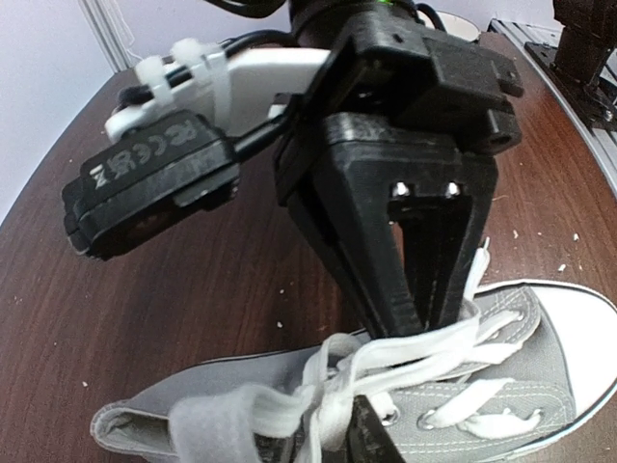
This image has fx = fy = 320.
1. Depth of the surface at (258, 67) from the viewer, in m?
0.085 m.
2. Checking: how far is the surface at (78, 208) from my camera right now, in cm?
6.7 cm.
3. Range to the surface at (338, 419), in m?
0.080 m.
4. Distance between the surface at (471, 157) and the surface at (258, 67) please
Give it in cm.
7.6 cm.
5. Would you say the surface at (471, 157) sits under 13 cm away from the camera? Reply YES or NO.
YES.
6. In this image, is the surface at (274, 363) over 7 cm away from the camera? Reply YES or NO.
YES.
